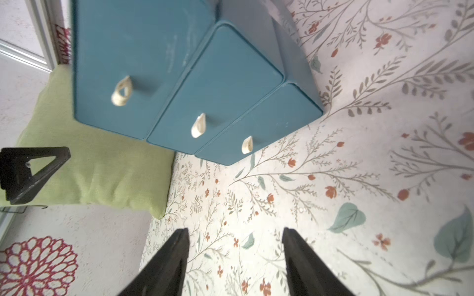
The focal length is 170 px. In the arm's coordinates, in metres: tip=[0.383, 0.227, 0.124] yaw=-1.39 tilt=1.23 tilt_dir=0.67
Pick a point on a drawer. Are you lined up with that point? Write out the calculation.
Drawer: pixel (231, 77)
Where the gripper would land if it went straight down: (334, 243)
Error right in the image ~ 0.004 m
Error up in the image ~ 0.116 m
Image right, in the arm's axes = (cos(yaw), sin(yaw)) = (cos(-1.39), sin(-1.39)) = (0.180, -0.984)
Image up, in the arm's axes = (-sin(yaw), cos(yaw)) = (0.984, 0.180)
Move = error right * image right + error up * image up = 0.004 * (0.180, -0.984) + 0.116 * (0.984, 0.180) = (0.115, 0.017) m
Target = tip + move = (0.383, 0.227) + (0.115, 0.017) = (0.498, 0.244) m
Length of the move = sqrt(0.115**2 + 0.017**2) = 0.116 m
Lined up (within 0.02 m)? 0.116 >= 0.02, so no
